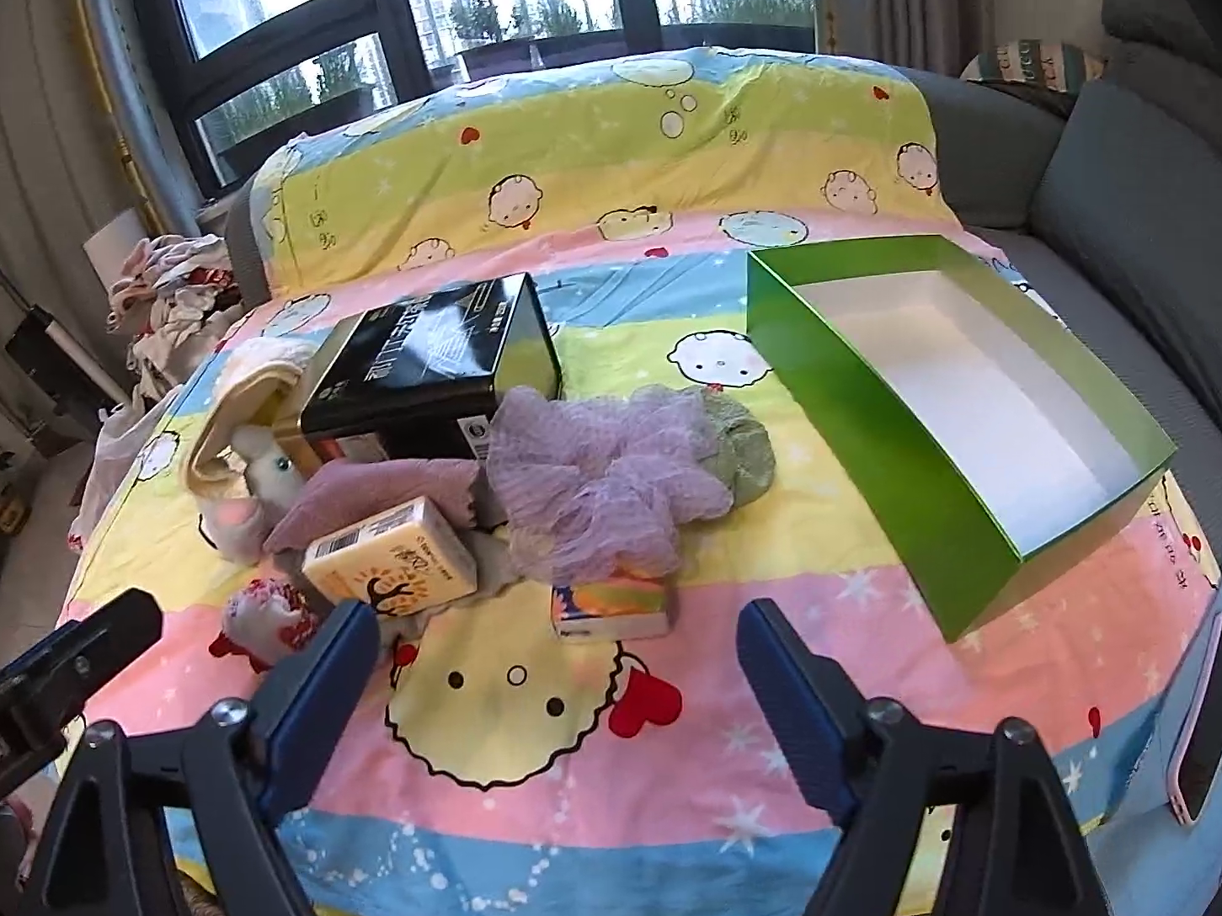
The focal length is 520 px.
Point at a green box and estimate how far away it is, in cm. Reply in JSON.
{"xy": [985, 378], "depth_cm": 29.2}
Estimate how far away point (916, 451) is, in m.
0.192
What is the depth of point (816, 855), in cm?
14.1
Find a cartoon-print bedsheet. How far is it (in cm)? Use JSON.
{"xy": [602, 815], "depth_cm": 17.4}
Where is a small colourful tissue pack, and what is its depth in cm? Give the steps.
Position in the image: (621, 606)
Edges: (551, 610), (666, 605)
Apparent size = sqrt((666 - 551)^2 + (610 - 605)^2) = 115 px
Physical size ≈ 5.0 cm
Distance from the camera = focal length * physical size / apparent size = 520 * 5.0 / 115 = 22.6 cm
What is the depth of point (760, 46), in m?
0.950
